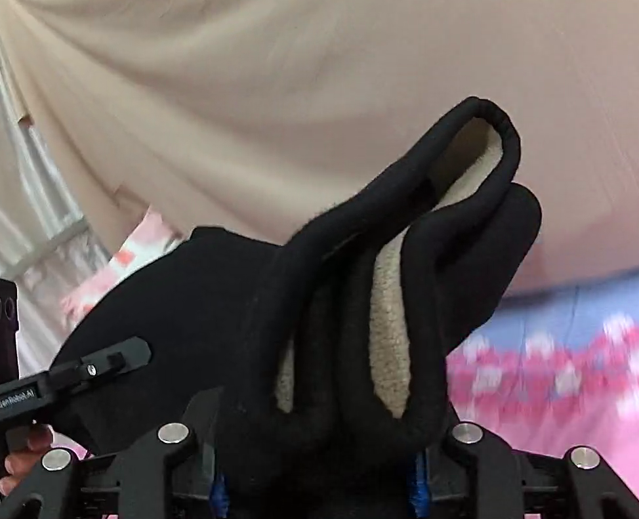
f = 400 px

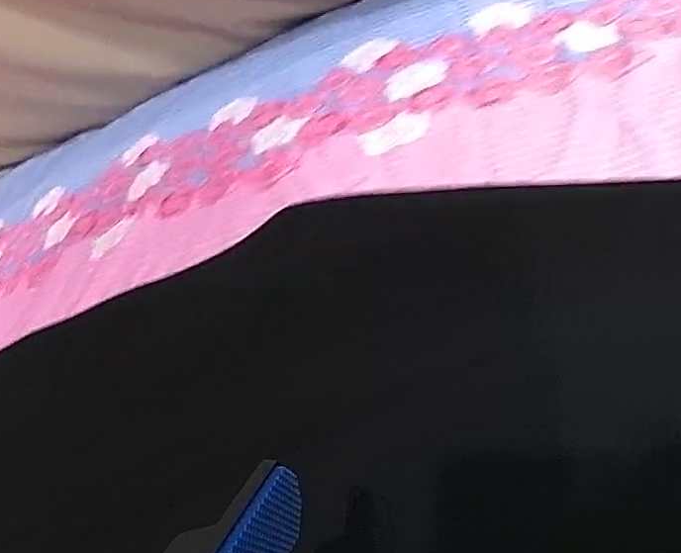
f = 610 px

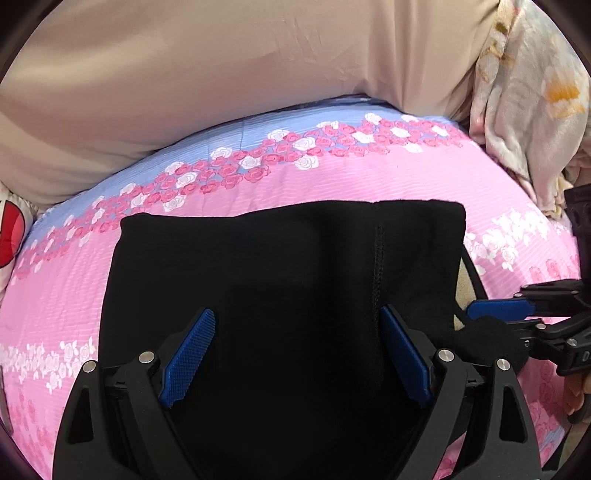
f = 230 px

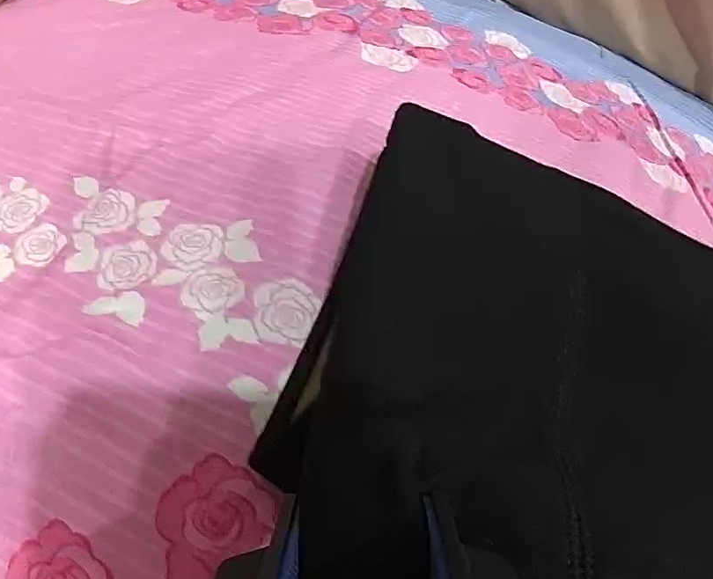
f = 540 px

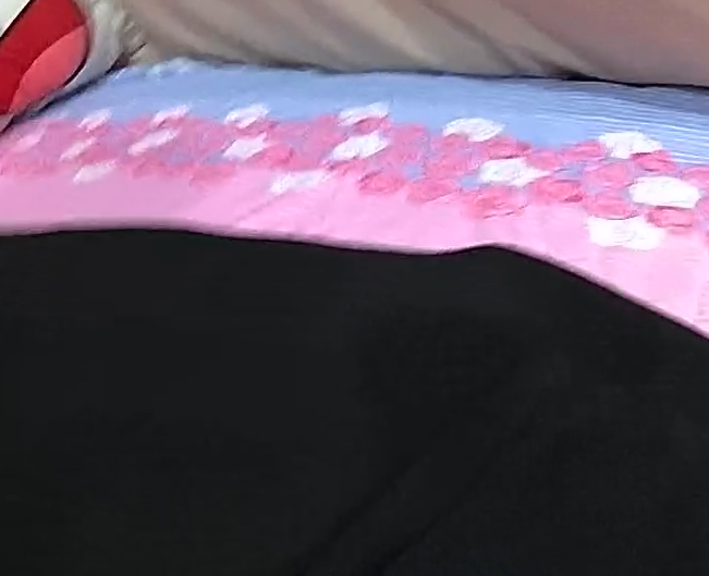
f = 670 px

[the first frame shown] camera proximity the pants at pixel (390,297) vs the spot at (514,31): The pants at pixel (390,297).
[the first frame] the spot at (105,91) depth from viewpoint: 0.549m.
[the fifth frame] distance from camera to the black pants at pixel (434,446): 0.191m.
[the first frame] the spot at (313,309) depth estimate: 0.086m.
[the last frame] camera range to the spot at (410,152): 0.414m.
